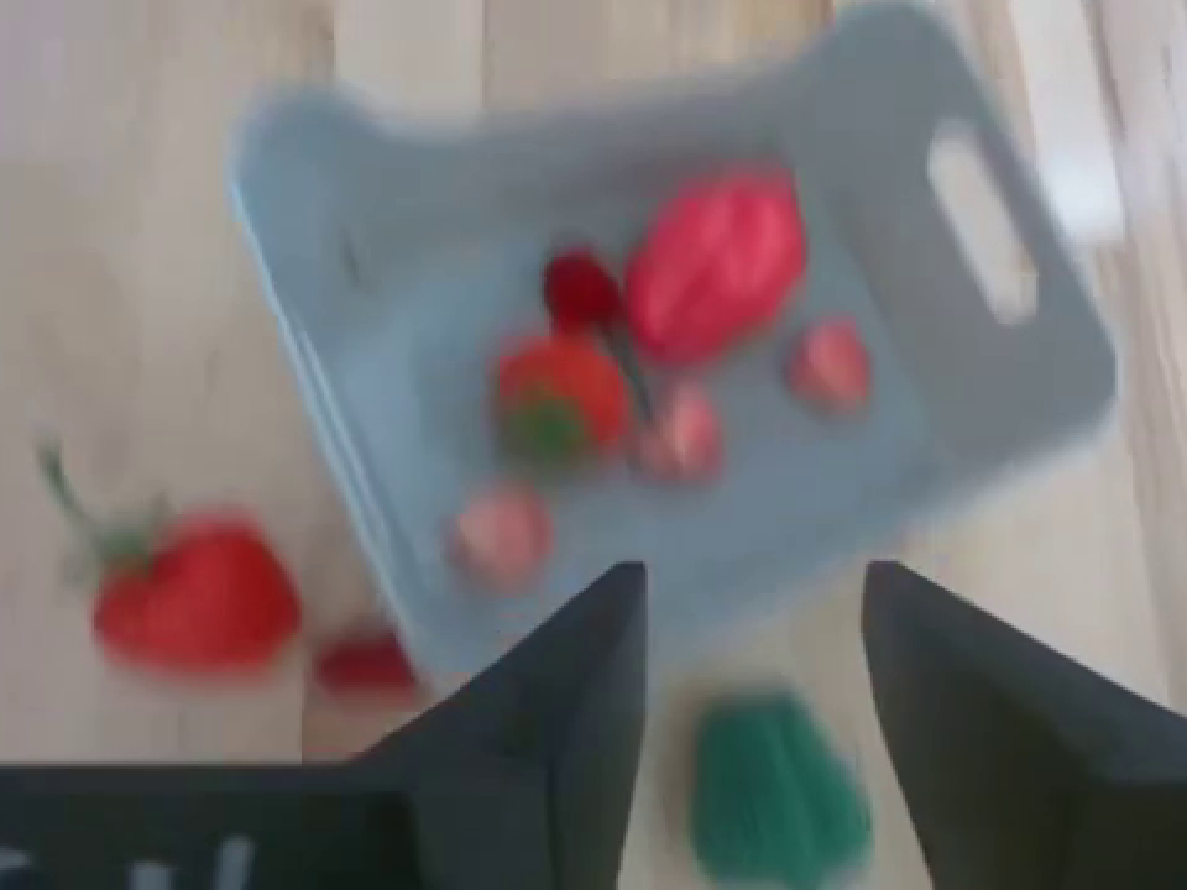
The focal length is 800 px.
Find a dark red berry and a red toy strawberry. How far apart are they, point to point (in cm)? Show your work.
Dark red berry: pixel (579, 283), depth ≈ 22.7 cm
Red toy strawberry: pixel (194, 609), depth ≈ 17.8 cm
Difference across the image ≈ 11.5 cm
Depth difference = 22.7 − 17.8 = 4.9 cm
Distance = √(difference across the image² + depth difference²) = √(11.5² + 4.9²) = 12.5 cm
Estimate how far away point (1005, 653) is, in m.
0.077
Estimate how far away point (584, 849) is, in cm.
6.8
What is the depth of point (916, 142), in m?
0.265
